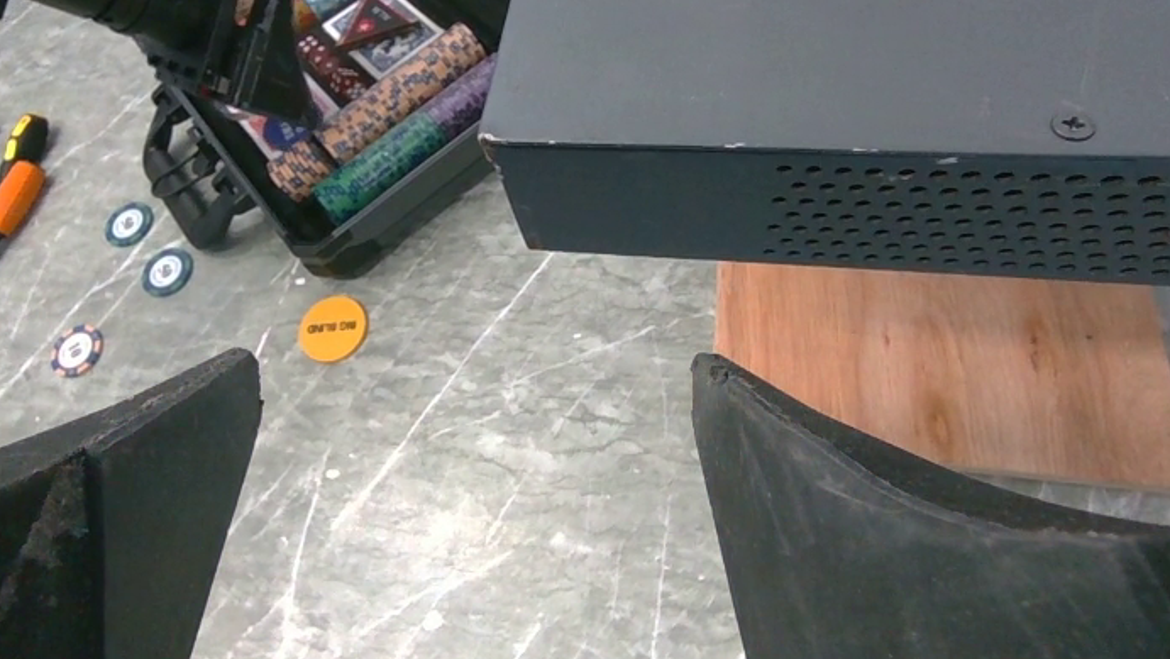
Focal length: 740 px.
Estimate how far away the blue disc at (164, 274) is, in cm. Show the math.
Actual size ≈ 4.1 cm
Edge pixels: (148, 292), (187, 252)
Apparent size = √((187 - 148)² + (292 - 252)²) = 56 px
Distance = focal length · actual size / apparent size = 740 · 4.1 / 56 = 54.2 cm
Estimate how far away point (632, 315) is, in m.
0.45
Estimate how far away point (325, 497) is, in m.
0.44
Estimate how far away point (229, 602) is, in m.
0.42
